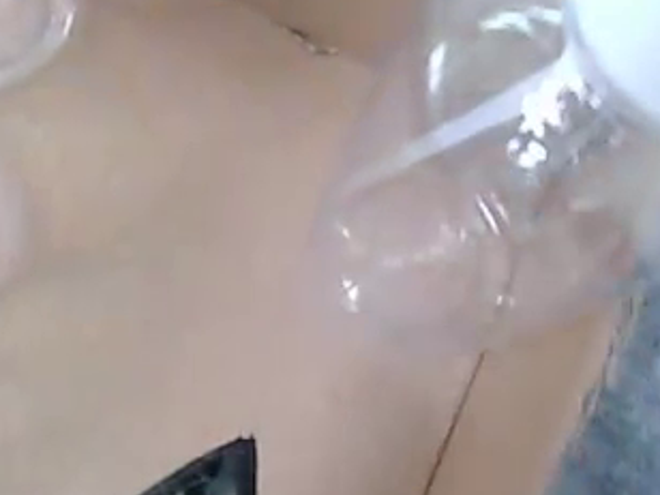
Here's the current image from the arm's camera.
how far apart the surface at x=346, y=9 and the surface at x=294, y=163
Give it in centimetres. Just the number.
3.7
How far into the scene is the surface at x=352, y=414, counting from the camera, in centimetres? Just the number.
22.0
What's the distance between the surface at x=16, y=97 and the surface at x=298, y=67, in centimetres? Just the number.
6.7
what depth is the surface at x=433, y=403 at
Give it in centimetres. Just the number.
22.4
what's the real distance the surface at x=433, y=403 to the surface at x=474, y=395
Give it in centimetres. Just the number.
1.0
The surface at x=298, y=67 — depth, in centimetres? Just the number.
24.2
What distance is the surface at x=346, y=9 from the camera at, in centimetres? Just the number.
22.7
